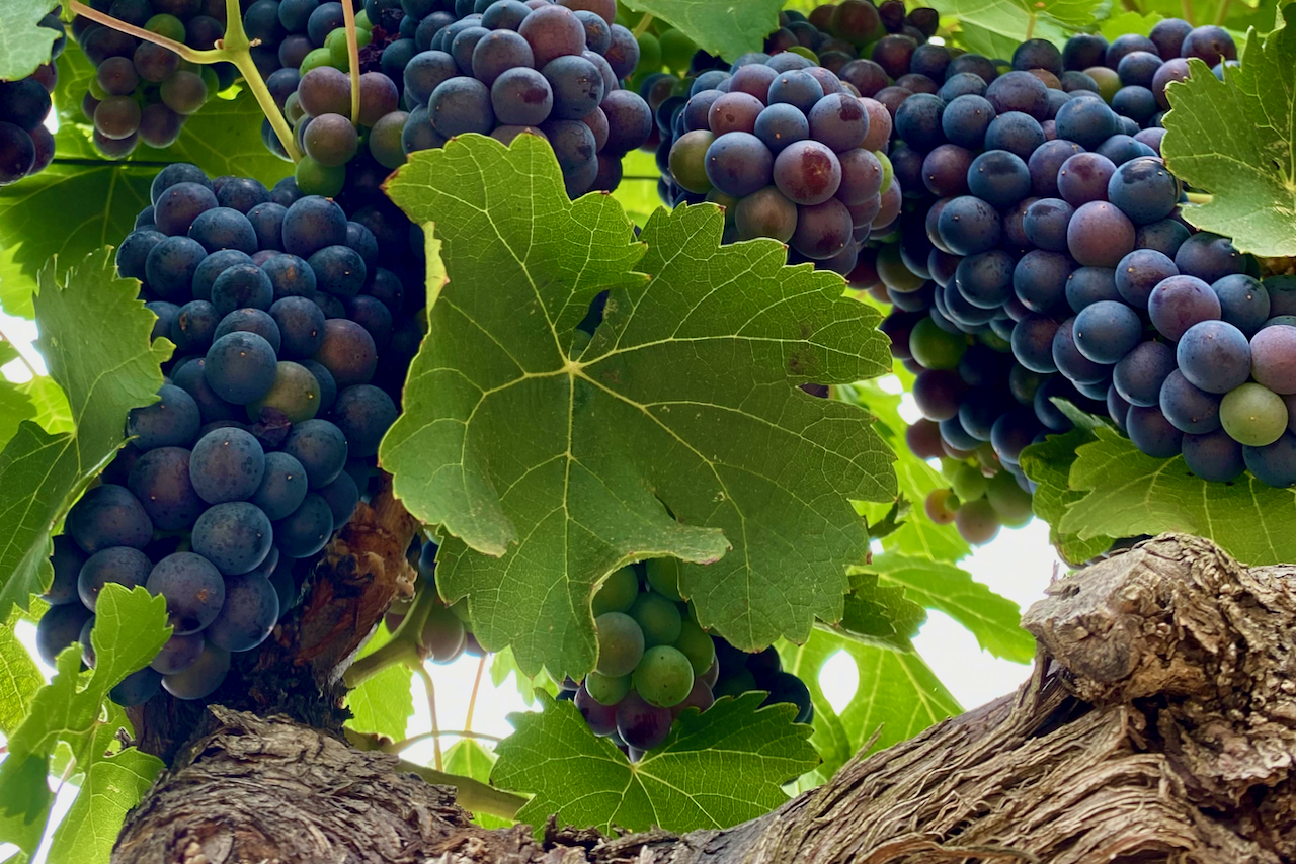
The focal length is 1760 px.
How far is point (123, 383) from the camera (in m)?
0.359
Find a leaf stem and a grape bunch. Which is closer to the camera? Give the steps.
Leaf stem: pixel (471, 791), depth: about 41.7 cm
Grape bunch: pixel (240, 416), depth: about 36.8 cm
Depths: 36.8 < 41.7
Closer: grape bunch
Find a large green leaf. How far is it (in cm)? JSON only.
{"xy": [625, 412], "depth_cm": 38.5}
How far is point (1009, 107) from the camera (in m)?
0.431
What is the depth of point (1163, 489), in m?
0.400
